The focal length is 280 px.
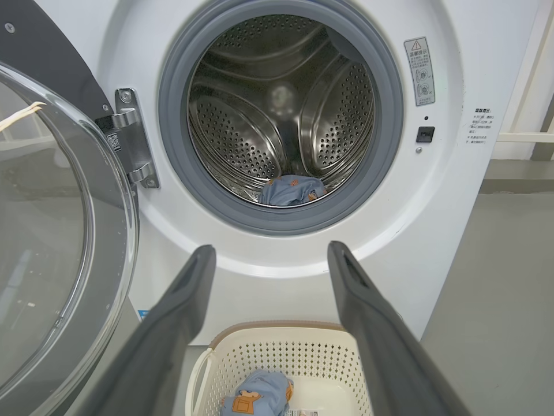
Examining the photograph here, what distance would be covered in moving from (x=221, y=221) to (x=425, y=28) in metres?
0.370

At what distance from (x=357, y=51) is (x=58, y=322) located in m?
0.443

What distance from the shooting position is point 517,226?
948 mm

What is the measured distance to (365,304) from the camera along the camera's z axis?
7.5 centimetres

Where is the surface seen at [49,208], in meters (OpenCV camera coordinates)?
(-0.204, 0.001, 0.247)

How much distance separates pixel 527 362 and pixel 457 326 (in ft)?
0.445

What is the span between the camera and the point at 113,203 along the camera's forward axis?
261mm

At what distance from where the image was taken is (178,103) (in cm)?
35.1

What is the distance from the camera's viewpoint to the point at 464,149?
1.178ft

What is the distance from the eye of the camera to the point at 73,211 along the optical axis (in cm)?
26.8

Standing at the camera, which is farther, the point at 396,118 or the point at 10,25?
the point at 396,118

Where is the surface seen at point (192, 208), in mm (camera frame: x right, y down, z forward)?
(-131, 2, 433)

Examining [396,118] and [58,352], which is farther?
[396,118]

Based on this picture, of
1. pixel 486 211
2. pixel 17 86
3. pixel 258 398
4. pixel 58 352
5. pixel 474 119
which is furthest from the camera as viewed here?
pixel 486 211

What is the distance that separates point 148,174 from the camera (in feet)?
1.275

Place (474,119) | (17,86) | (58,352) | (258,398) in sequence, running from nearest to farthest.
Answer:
(17,86) < (58,352) < (474,119) < (258,398)

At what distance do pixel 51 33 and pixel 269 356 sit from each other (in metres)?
0.552

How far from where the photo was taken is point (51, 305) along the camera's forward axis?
0.266 meters

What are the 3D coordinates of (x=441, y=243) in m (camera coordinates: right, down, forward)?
(0.260, 0.057, 0.437)

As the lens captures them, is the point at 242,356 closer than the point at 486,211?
Yes

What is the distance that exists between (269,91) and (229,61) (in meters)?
0.113

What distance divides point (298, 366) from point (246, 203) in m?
0.326

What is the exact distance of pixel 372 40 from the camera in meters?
0.311
